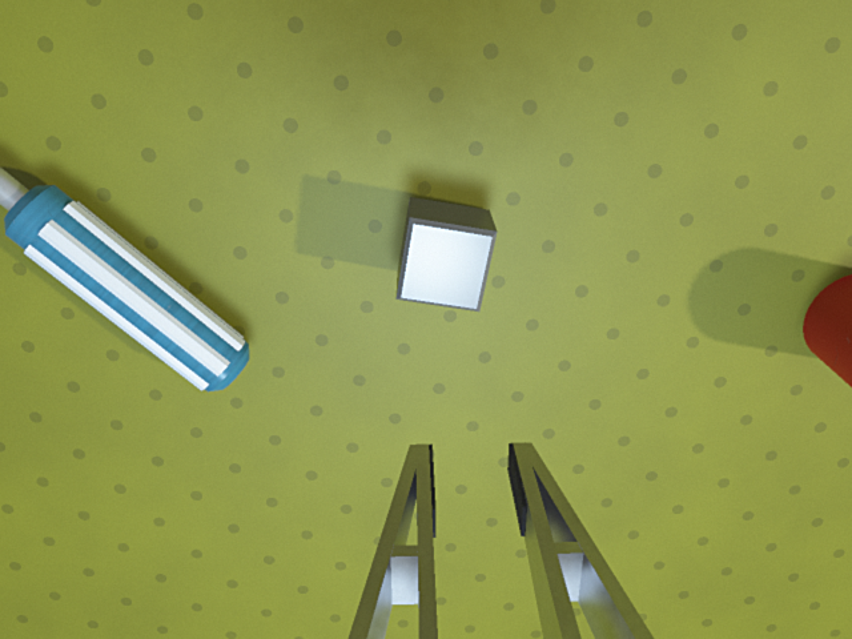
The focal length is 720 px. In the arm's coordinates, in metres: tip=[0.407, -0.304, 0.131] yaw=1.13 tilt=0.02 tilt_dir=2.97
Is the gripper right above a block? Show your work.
Block: at (445, 254)
Where the gripper would land: (448, 282)
Gap right in the picture ~ -0.002 m
Gap up in the picture ~ 0.008 m
Picture right, in the arm's axes = (cos(yaw), sin(yaw)) = (cos(1.13), sin(1.13)) = (0.427, 0.904)
Picture up, in the arm's axes = (-sin(yaw), cos(yaw)) = (-0.904, 0.427)
Move = gap right * picture right + gap up * picture up = -0.002 * (0.427, 0.904) + 0.008 * (-0.904, 0.427) = (-0.008, 0.002) m
New position = tip + move = (0.407, -0.304) + (-0.008, 0.002) = (0.399, -0.302) m
Length of the move = sqrt((-0.008)**2 + 0.002**2) = 0.008 m
Lined up (within 0.02 m)? 0.008 < 0.02, so yes
